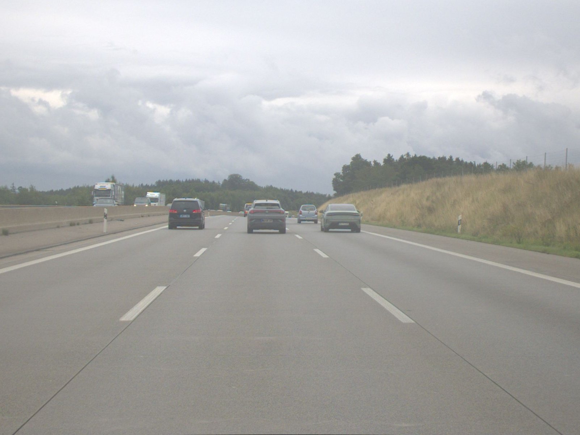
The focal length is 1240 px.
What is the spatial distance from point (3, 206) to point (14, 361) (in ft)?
101

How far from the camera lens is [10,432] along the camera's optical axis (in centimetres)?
809

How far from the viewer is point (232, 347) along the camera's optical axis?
12733mm

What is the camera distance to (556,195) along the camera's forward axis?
61.6m

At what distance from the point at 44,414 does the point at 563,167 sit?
201 ft

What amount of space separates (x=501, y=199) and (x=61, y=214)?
3099 centimetres

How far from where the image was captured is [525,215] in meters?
63.1

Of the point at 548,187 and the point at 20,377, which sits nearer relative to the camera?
the point at 20,377

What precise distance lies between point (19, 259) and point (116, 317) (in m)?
15.0

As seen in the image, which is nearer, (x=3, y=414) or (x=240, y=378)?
(x=3, y=414)

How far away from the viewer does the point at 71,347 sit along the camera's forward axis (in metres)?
12.5

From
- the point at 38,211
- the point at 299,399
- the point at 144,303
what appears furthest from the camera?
the point at 38,211

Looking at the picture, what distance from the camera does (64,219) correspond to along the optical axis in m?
53.7

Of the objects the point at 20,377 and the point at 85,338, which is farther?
the point at 85,338

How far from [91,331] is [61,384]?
3899 mm

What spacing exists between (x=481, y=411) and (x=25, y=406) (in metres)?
3.32

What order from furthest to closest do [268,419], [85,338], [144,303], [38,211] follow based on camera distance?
[38,211] > [144,303] > [85,338] > [268,419]

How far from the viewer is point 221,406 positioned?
920 cm

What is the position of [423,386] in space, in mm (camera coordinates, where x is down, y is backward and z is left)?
(1380, -10237, -1097)

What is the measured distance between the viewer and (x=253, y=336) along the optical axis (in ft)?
45.1

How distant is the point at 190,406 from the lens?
9.12 m

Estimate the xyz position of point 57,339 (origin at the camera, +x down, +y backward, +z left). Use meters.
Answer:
(1.31, -13.41, 2.52)

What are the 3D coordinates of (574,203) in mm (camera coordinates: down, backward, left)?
(-641, -55801, -12742)
